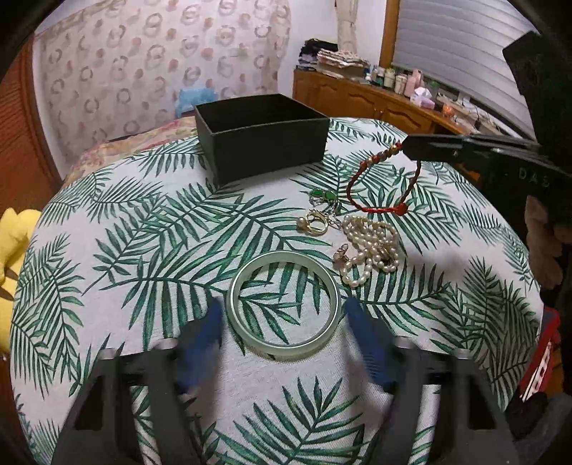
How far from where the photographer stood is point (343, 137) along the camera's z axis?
0.310 meters

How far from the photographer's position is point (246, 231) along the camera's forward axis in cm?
17.3

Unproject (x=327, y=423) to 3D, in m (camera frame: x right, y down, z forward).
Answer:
(0.023, 0.099, 0.090)

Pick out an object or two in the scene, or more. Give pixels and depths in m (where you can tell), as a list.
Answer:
- gold ring (315, 222)
- pale green bangle (282, 304)
- red cord bracelet (384, 179)
- pearl strand (370, 247)
- counter (150, 229): 0.168 m

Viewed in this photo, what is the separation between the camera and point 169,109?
1.490 m

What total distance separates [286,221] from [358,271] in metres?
0.071

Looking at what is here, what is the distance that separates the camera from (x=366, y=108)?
48.97 inches

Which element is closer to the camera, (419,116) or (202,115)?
(202,115)

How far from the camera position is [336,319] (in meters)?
0.129

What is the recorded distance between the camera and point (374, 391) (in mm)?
101

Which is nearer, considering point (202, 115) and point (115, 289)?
point (115, 289)

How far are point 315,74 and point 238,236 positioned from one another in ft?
6.672

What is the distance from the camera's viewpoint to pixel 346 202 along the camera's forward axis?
20.5 cm

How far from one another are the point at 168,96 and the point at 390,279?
2122 millimetres

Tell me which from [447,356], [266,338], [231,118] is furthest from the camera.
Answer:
[231,118]

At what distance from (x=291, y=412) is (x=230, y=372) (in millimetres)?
41

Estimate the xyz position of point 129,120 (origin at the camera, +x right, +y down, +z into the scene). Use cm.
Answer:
(-137.5, -108.4, 133.4)

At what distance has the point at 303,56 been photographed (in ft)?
5.127
